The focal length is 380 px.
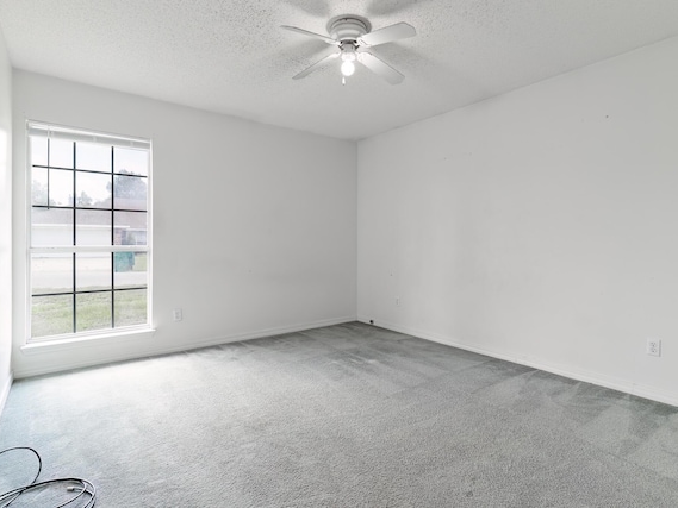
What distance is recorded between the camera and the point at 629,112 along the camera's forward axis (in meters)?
2.79

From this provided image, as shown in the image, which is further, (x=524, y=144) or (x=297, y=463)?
(x=524, y=144)

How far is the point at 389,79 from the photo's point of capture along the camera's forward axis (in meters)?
2.83

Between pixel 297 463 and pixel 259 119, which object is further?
pixel 259 119

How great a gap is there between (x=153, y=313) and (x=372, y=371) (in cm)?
222

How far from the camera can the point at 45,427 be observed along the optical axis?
2386 millimetres

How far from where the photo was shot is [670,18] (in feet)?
7.69

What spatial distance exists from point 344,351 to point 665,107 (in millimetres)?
3281

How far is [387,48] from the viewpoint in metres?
2.74

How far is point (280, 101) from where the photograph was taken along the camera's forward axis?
3812 mm

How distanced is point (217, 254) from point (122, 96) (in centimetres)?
172

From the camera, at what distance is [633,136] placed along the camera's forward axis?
2.77 meters

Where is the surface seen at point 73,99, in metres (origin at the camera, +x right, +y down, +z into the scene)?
(-2.31, -1.35, 3.40)

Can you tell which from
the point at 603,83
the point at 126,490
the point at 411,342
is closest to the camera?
the point at 126,490

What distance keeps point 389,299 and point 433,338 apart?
826mm

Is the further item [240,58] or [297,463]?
[240,58]

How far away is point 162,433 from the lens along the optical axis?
90.8 inches

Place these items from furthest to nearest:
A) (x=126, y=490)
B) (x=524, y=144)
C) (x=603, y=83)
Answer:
(x=524, y=144), (x=603, y=83), (x=126, y=490)

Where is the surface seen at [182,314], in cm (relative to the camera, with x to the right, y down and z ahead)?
(-160, 63, 399)

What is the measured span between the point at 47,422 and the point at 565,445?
122 inches

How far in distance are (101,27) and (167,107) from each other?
4.36ft

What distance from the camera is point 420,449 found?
2.09 m

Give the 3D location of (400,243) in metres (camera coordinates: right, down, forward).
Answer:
(0.77, -0.13, 4.74)
